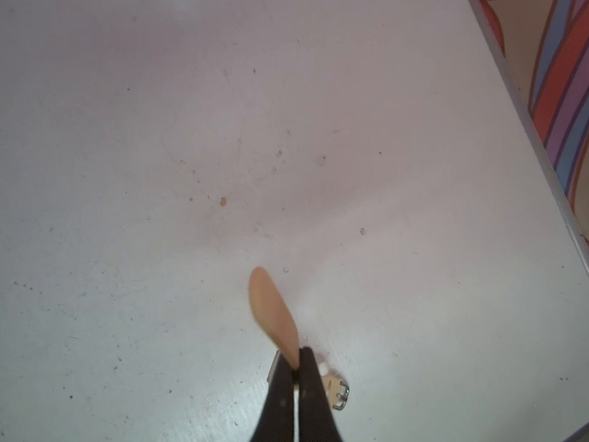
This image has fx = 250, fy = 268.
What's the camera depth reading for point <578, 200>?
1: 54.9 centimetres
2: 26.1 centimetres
2
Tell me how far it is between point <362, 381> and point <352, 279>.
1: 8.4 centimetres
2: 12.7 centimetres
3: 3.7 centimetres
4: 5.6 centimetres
1
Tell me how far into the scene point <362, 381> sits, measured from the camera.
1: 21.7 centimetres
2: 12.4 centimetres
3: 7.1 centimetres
1
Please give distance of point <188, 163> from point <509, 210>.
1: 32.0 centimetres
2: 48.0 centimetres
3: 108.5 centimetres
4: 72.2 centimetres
1
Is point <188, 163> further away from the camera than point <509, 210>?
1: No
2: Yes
1
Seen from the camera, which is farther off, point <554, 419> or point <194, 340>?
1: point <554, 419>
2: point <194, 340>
1
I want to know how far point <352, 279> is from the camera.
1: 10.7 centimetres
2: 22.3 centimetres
2
